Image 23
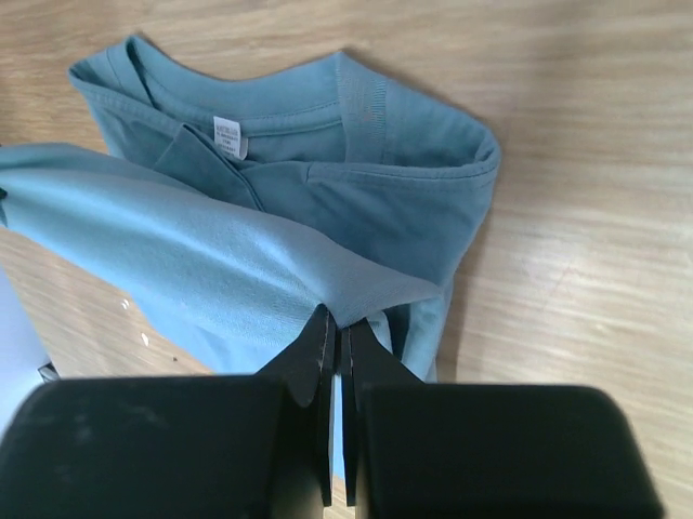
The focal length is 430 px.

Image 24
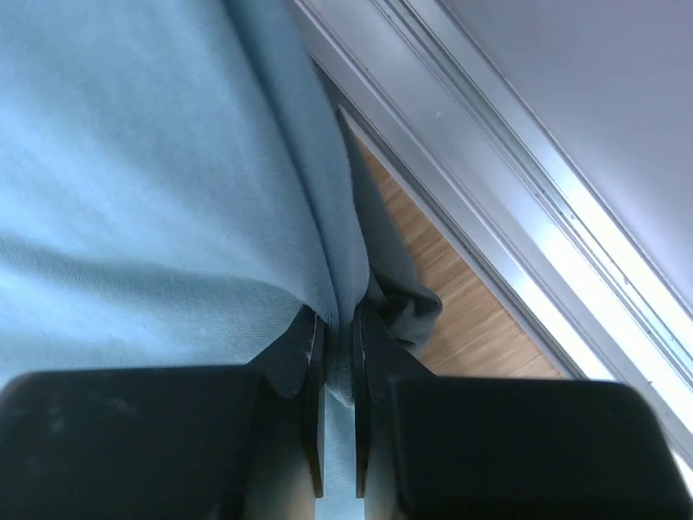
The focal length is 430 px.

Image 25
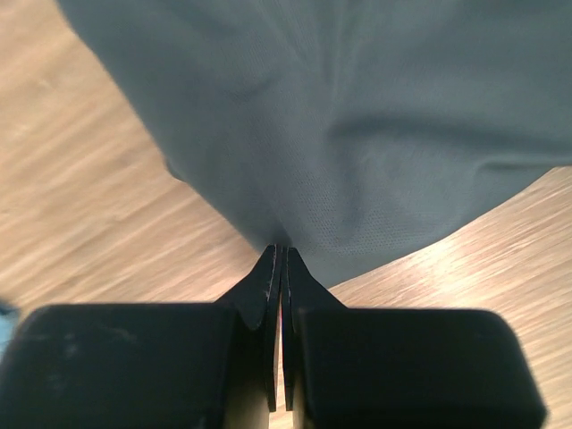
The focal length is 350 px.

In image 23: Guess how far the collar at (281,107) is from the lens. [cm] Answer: Roughly 21.0 cm
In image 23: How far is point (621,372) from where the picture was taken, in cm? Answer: Roughly 18.2 cm
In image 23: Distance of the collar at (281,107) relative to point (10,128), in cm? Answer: Roughly 34.4 cm
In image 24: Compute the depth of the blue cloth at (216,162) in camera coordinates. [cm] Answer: Roughly 14.0 cm
